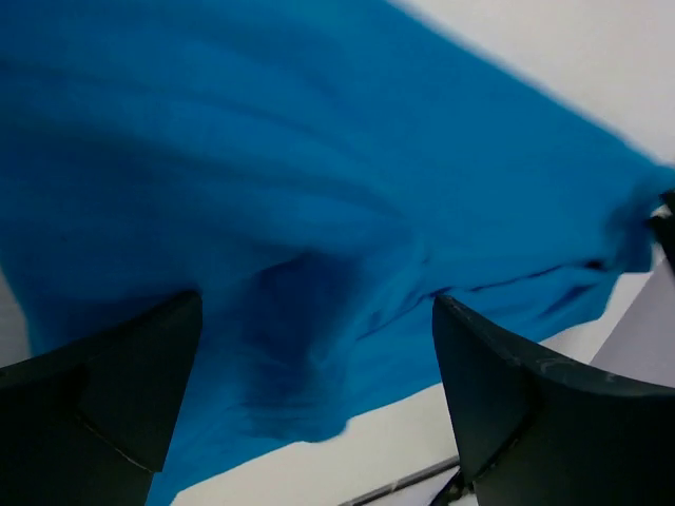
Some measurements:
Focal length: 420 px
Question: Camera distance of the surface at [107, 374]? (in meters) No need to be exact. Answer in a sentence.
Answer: Seen from the camera, the surface at [107, 374] lies at a depth of 0.09 meters.

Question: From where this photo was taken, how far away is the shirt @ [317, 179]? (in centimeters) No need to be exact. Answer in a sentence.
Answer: The z-distance from the camera to the shirt @ [317, 179] is 18 centimeters.

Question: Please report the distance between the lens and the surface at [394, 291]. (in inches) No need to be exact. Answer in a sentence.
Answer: The estimated depth of the surface at [394, 291] from the camera is 9 inches.

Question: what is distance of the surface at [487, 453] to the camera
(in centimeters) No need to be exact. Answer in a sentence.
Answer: The range from the camera to the surface at [487, 453] is 10 centimeters.

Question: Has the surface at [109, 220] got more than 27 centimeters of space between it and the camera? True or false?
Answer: false

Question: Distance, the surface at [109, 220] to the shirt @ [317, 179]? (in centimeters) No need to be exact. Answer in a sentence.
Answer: In the real scene, the surface at [109, 220] and the shirt @ [317, 179] are separated by 8 centimeters, point to point.

